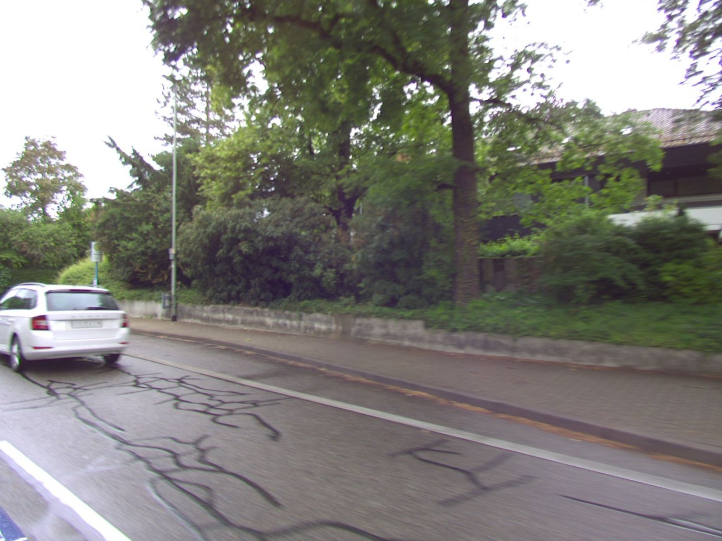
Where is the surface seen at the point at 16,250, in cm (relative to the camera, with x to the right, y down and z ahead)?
(-2502, -140, 3300)

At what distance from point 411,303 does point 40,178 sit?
3928cm

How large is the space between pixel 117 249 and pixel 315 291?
29.5 ft

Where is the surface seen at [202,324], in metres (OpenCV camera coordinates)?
(-5.58, 1.86, 16.09)

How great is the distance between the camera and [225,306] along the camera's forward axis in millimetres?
15528

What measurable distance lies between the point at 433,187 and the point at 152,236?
1159 centimetres

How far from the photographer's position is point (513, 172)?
11.8 metres

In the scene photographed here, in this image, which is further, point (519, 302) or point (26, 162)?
point (26, 162)

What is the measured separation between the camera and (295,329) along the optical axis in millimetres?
12920

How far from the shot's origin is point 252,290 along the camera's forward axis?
14206 millimetres

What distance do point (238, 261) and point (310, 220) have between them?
2949mm

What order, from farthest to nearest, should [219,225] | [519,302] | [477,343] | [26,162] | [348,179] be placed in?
[26,162] → [348,179] → [219,225] → [519,302] → [477,343]

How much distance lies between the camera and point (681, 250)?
888 centimetres

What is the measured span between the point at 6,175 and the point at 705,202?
145 ft

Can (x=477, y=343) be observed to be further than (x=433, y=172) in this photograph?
No

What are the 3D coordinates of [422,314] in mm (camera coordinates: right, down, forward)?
(1366, 948, 10317)

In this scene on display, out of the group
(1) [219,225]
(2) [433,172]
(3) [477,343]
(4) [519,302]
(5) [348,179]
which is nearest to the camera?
(3) [477,343]

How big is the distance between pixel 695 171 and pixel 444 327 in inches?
644

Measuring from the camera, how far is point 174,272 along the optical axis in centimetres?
1706

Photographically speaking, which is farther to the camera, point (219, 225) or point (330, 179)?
point (330, 179)

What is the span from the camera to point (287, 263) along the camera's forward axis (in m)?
13.5

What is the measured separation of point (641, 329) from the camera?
7873mm

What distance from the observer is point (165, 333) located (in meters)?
7.16
